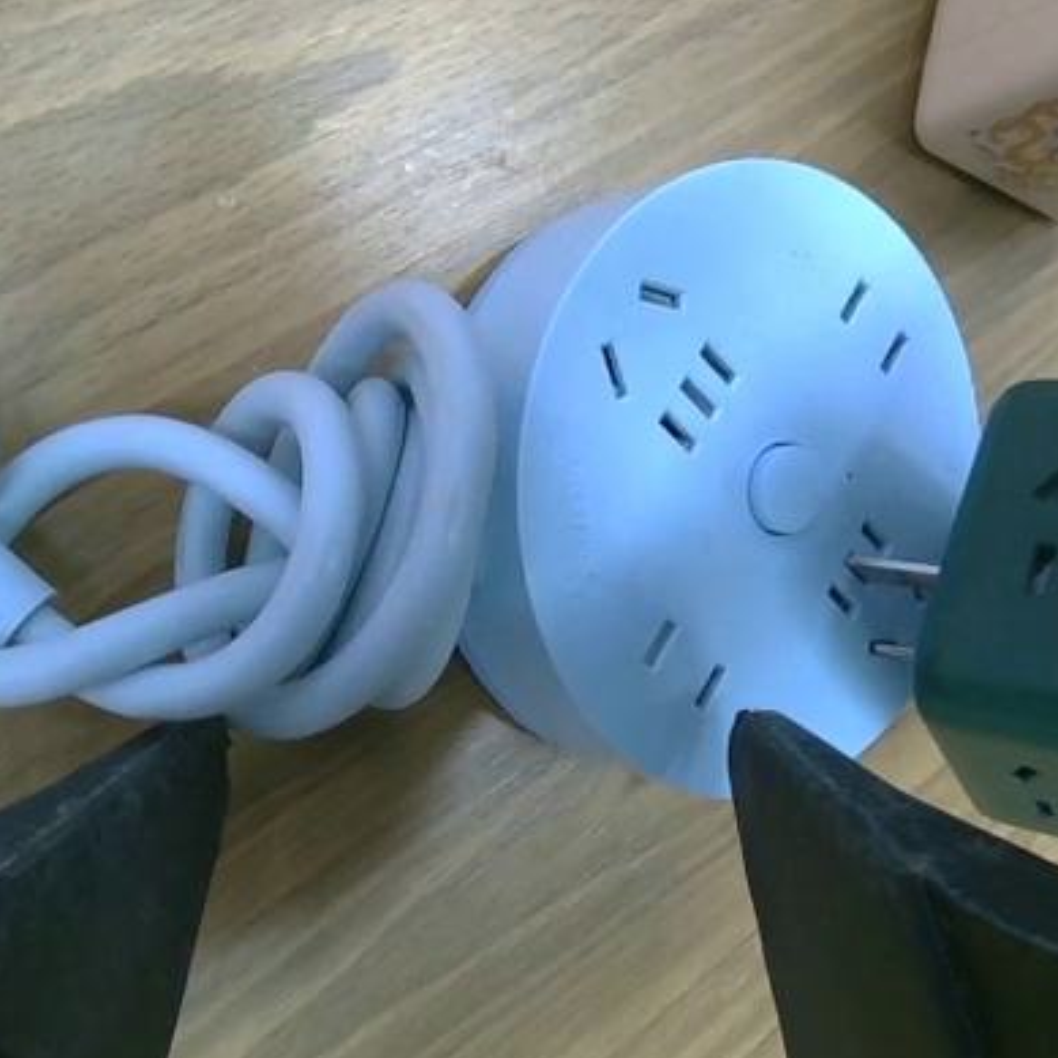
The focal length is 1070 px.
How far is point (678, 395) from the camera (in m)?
0.15
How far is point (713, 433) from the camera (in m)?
0.16
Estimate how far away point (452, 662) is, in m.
0.18
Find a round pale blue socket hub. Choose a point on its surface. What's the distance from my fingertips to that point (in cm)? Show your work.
Where the fingertips would meet: at (479, 729), depth ≈ 14.9 cm
Round pale blue socket hub: at (727, 354), depth ≈ 15.8 cm
Forward = object depth - fingertip depth = 15.8 - 14.9 = 0.9 cm
Right of the fingertips ≈ 3.6 cm
Down from the fingertips ≈ -5.5 cm
Total distance = sqrt(forward^2 + right^2 + down^2) = sqrt(0.9^2 + 3.6^2 + (-5.5)^2) = 6.6 cm
